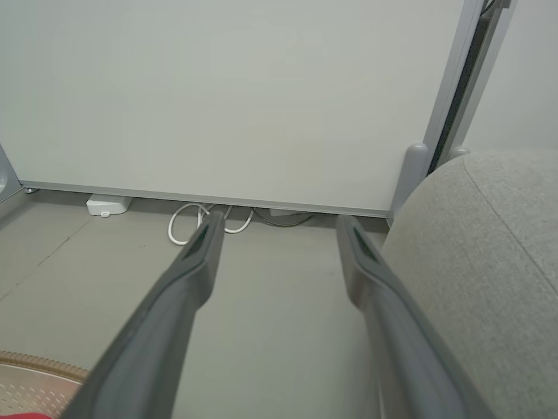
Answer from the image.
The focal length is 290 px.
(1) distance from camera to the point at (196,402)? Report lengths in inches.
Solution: It's 15.5 in away.
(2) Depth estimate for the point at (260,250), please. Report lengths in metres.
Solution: Roughly 0.641 m.
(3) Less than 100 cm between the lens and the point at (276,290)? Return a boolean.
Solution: true
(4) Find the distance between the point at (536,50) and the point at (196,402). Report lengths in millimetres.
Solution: The distance is about 745 mm.
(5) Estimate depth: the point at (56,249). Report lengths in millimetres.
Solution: It's roughly 626 mm from the lens.
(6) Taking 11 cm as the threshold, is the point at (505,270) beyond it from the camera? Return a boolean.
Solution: true
